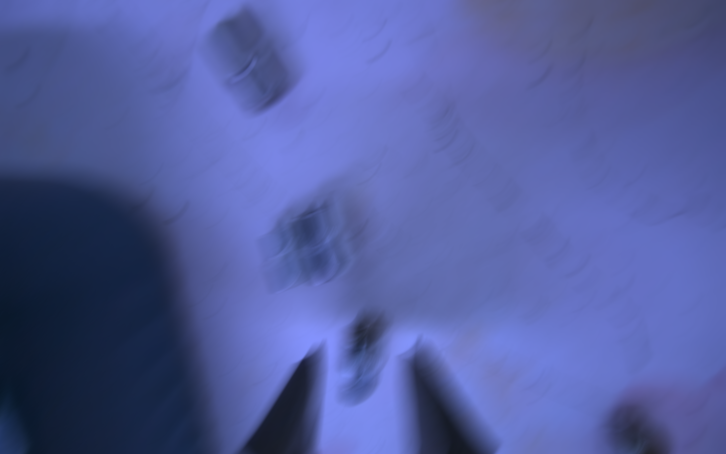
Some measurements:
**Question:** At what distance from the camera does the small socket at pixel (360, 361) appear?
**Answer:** The estimated depth of the small socket at pixel (360, 361) from the camera is 107 mm.

